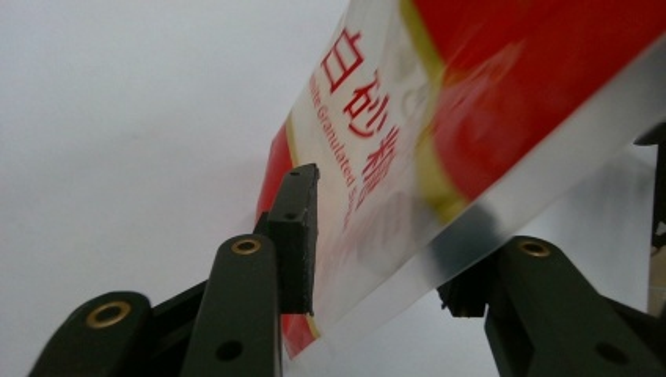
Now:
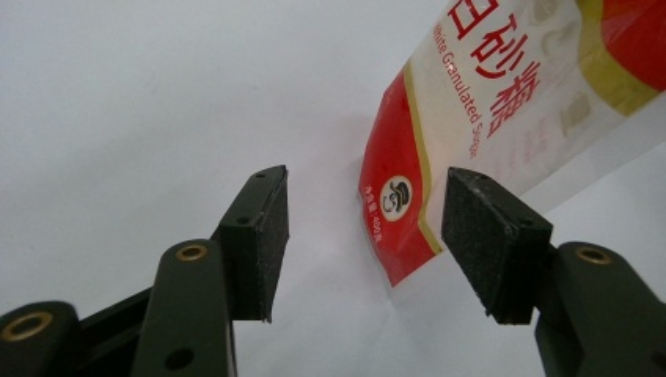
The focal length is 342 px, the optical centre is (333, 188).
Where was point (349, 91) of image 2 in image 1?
[249, 134]
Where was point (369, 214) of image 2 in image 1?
hidden
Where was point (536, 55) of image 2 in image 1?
[398, 117]
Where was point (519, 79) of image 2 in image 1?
[383, 143]
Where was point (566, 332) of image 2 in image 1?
on the gripper
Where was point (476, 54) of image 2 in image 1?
[348, 110]
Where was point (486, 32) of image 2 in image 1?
[355, 87]
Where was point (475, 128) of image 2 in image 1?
[350, 192]
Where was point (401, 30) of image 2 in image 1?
[308, 63]
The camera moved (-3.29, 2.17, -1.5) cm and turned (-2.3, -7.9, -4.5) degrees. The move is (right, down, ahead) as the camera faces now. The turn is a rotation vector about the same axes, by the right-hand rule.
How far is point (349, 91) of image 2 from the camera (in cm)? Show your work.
In image 1: (249, 134)
Lens distortion: small
Without the rotation = (249, 134) rotated by (2.3, 7.9, 4.5) degrees = (302, 117)
Parallax in x = 302 - 349 = -47 px
Pixels from centre = 302 - 333 = -31 px
Depth = (focal length * move right - pixels from centre * move ahead) / parallax = (342 * (-3.29) - (-31) * (-1.5)) / (-47) = (-1125.18 - 46.5) / (-47) = -1171.68 / (-47) = 24.9 cm
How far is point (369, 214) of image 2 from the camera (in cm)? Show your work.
In image 1: hidden, so can't triangulate
Depth by eye ≈ 18.3 cm
